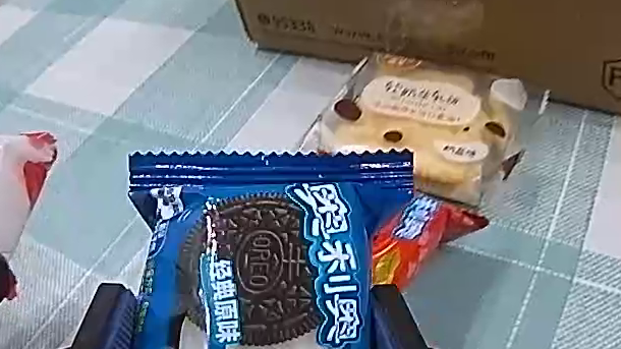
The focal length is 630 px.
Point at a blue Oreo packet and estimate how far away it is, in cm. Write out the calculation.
Pixel: (255, 297)
Edge pixels: (139, 304), (369, 312)
Span in the image = √((369 - 139)² + (312 - 304)²) = 230 px
Actual span ≈ 4.2 cm
Depth = focal length × actual span / span in the image = 630 × 4.2 / 230 = 11.5 cm
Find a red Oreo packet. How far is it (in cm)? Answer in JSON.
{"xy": [424, 224], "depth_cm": 17.4}
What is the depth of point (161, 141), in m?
0.29
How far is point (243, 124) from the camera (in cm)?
27.9
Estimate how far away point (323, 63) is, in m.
0.30
